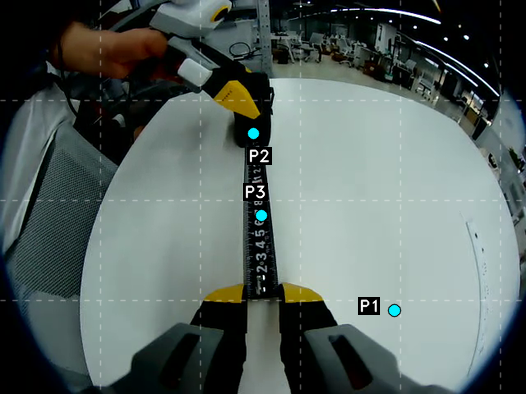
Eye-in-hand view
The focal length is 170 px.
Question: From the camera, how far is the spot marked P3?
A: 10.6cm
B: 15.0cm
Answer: B: 15.0cm

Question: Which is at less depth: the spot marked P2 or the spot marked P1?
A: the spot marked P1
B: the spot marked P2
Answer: A: the spot marked P1

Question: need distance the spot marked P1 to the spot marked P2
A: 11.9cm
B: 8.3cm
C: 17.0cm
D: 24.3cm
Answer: D: 24.3cm

